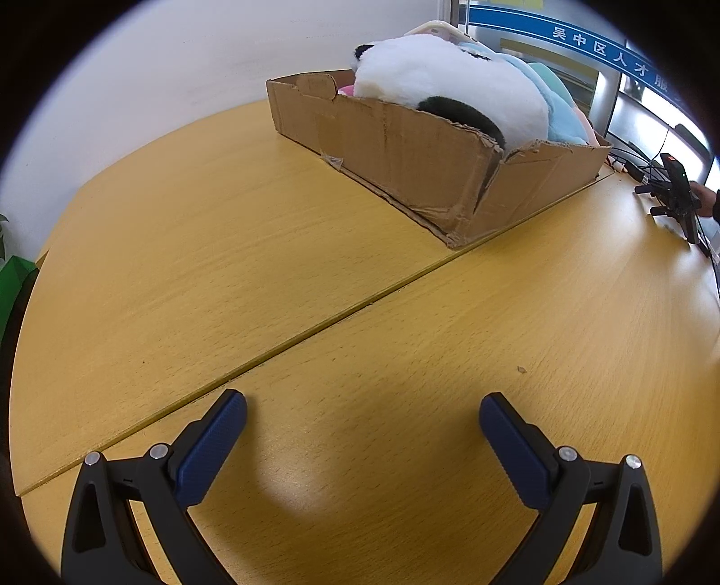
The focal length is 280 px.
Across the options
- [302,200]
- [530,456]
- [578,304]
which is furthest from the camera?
[302,200]

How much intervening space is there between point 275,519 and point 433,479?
6.9 centimetres

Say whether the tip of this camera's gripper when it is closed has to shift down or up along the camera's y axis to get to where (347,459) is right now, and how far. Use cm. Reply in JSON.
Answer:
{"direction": "down", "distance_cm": 2.7}

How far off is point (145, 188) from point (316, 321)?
32.7cm

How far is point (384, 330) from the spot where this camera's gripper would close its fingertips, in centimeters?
3.0

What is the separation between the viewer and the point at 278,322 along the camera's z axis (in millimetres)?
139

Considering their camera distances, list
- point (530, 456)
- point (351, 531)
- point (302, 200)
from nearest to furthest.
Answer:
point (530, 456)
point (351, 531)
point (302, 200)

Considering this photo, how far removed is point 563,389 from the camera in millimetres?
121

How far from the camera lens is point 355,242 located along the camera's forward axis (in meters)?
0.172

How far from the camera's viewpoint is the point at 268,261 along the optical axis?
161 millimetres

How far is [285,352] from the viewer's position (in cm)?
13.2

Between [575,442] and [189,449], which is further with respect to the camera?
[575,442]

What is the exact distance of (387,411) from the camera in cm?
11.8

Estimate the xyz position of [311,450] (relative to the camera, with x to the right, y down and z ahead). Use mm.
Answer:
(-21, 59, 107)

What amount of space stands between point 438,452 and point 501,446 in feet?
0.097

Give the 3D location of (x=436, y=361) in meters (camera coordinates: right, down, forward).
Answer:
(0.037, 0.025, 0.133)

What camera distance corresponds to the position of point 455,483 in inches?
3.87

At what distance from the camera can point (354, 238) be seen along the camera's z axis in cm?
17.5

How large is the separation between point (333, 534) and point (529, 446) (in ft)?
0.269

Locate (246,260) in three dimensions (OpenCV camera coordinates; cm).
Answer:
(-7.2, -3.2, 16.2)

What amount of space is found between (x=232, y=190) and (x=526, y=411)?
0.280m

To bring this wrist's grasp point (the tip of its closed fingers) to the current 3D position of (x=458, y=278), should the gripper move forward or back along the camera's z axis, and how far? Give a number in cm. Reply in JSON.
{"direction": "forward", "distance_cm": 3.4}

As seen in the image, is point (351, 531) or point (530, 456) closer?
point (530, 456)

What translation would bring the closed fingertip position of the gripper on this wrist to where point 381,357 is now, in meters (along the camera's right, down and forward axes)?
(0.010, -0.012, 0.003)

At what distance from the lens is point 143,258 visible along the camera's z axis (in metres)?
0.168

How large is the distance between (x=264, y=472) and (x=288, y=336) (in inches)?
2.64

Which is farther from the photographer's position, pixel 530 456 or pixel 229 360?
pixel 229 360
